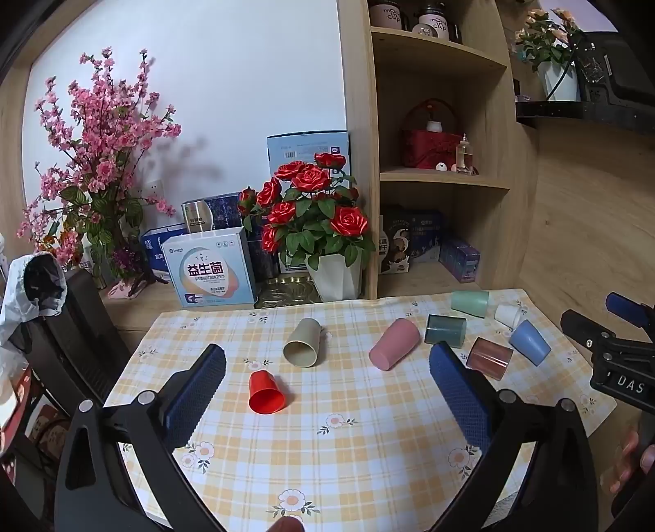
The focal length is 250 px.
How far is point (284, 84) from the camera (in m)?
0.721
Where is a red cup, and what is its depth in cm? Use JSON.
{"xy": [267, 400], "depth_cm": 42.5}
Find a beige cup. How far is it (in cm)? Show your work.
Location: (301, 348)
Edges: (298, 367), (306, 318)
Size in pixels = sqrt((306 - 298)^2 + (367 - 318)^2) = 50 px
Real size: about 11.2 cm
Depth = focal length * real size / size in pixels = 250 * 11.2 / 50 = 56.0 cm
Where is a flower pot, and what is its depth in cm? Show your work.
Location: (337, 283)
Edges: (313, 281), (360, 273)
Size in pixels = sqrt((360 - 313)^2 + (281 - 273)^2) = 48 px
Real size: about 13.1 cm
Depth = focal length * real size / size in pixels = 250 * 13.1 / 48 = 68.2 cm
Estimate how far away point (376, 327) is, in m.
0.613
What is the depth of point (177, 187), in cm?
87.0
